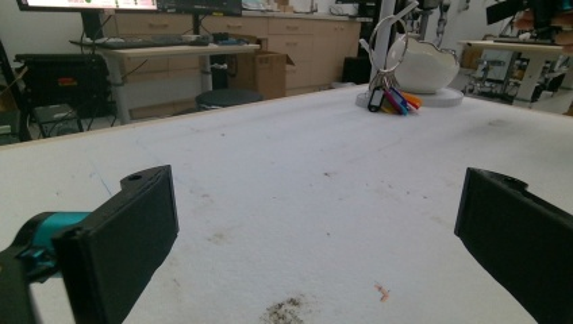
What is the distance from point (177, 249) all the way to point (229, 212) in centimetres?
4.9

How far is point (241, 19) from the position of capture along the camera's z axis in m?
2.384

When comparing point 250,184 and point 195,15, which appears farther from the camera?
point 195,15

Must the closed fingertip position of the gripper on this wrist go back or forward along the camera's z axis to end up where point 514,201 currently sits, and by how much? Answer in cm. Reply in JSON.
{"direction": "back", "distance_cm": 4.2}

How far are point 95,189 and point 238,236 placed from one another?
0.458 feet

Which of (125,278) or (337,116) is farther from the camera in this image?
(337,116)

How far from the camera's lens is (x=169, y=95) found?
1947 mm

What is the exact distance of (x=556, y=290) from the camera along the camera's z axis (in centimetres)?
6.0

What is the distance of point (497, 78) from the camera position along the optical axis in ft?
10.833

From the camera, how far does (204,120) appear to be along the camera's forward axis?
427 mm

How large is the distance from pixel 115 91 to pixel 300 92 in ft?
5.911

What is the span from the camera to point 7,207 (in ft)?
0.720

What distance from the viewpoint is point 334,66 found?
3178 millimetres

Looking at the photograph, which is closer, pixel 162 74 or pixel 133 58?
pixel 133 58

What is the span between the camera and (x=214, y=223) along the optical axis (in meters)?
0.211

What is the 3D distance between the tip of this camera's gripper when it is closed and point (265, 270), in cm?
8.5

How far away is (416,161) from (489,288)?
17.4 cm

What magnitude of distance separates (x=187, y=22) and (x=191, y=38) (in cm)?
75.0

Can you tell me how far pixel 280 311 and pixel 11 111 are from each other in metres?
1.933

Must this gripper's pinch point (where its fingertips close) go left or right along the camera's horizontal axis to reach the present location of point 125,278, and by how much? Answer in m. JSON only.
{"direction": "left", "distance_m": 0.043}

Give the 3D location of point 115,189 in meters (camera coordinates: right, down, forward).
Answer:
(-0.145, 0.023, 0.247)

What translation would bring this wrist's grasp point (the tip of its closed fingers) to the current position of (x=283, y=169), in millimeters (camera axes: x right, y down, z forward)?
(-13, 0, 179)

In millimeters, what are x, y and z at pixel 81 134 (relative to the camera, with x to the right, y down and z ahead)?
(-256, -35, 363)

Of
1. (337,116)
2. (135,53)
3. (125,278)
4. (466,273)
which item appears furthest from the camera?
(135,53)

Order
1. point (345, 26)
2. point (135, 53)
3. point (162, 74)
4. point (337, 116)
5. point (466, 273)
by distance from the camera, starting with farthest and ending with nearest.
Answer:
point (345, 26) > point (162, 74) > point (135, 53) > point (337, 116) > point (466, 273)

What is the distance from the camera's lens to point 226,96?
1357 mm

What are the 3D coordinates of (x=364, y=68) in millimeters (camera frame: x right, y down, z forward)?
(811, -983, 3060)
